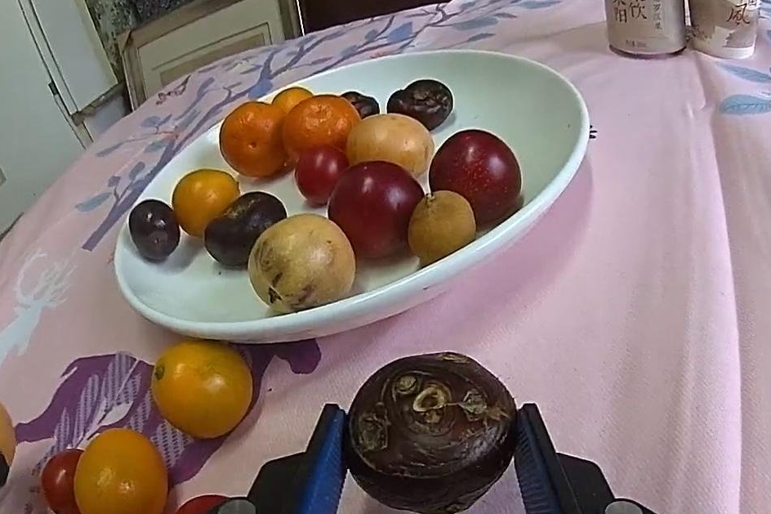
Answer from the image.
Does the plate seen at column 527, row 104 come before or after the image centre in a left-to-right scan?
after
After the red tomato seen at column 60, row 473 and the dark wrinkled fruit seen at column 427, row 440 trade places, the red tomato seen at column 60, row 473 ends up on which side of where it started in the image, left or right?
right
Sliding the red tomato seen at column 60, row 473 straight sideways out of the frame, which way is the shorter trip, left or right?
left
